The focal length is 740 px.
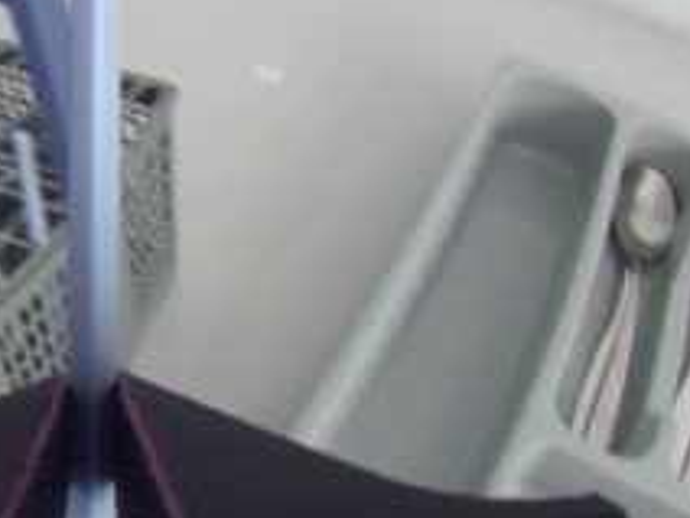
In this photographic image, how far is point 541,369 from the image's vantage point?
0.319 meters

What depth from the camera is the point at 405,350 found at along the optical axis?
1.226 ft

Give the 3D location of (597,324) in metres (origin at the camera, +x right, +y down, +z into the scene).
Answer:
(0.143, 0.037, 0.397)

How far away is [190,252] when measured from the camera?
40.1 cm

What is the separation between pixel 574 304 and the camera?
34.2 cm

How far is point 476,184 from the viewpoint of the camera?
461 millimetres

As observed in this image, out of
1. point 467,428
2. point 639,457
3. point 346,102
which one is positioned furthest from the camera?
point 346,102

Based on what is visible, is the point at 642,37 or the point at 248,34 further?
the point at 642,37

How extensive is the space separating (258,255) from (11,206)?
173 millimetres

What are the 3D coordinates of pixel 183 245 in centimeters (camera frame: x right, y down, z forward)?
(-8.9, -0.7, 40.3)

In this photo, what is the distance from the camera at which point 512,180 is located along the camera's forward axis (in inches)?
18.38

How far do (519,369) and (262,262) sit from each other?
15.0 centimetres

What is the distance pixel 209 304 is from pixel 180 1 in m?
0.311

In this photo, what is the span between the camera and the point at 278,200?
43.4 cm

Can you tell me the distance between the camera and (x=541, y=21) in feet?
2.027

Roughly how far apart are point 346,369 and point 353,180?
6.68 inches

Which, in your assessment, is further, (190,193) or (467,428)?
(190,193)
